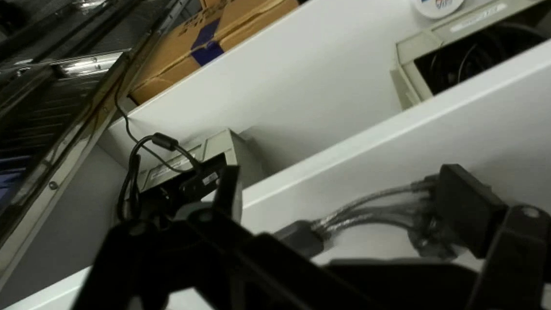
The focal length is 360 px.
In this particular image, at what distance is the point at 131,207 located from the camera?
539mm

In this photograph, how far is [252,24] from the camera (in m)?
0.661

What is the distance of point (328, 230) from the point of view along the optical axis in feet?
0.748

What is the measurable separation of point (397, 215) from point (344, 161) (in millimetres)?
53

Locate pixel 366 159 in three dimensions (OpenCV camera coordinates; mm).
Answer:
(52, 3, 201)

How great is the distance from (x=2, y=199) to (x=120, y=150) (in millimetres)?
230

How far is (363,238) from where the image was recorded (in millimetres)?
241

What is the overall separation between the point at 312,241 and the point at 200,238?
13.5 centimetres

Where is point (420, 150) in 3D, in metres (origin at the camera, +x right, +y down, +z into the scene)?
(0.081, -0.002, 0.197)

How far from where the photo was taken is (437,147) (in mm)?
197

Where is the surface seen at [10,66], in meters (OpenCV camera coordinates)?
(-0.537, -0.179, 0.739)

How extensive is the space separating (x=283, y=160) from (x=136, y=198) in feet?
0.827

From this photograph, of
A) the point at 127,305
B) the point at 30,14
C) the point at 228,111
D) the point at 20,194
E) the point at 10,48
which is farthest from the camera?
the point at 30,14

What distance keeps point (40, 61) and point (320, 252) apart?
782 mm

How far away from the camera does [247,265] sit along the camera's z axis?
0.086 m

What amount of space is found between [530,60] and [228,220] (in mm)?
170

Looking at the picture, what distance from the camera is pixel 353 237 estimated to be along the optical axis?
0.239 m

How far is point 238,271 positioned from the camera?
9.1cm

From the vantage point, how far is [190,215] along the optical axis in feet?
0.371

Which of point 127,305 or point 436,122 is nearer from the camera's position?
point 127,305

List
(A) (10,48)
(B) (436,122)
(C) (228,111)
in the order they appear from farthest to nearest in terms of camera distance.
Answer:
(A) (10,48), (C) (228,111), (B) (436,122)

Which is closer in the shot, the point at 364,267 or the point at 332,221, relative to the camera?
the point at 364,267

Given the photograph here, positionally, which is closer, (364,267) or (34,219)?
(364,267)
